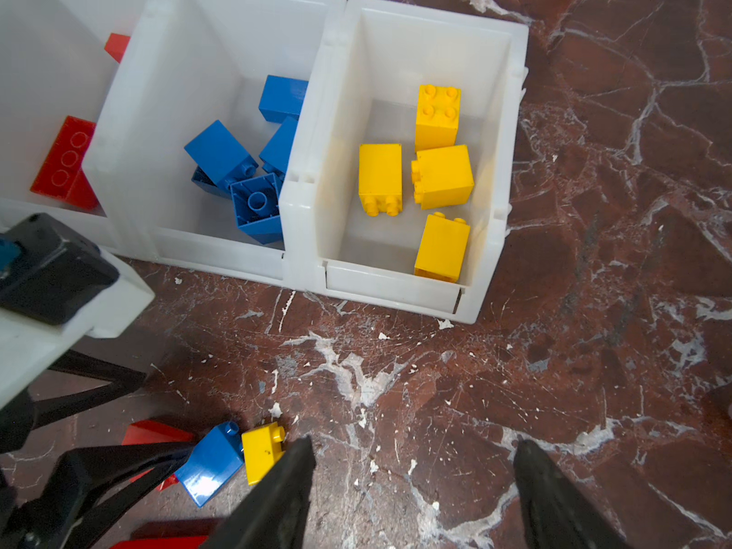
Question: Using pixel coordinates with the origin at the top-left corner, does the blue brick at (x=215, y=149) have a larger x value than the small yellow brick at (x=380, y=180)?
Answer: No.

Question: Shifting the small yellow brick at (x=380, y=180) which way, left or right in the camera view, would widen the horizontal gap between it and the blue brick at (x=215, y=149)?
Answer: Right.

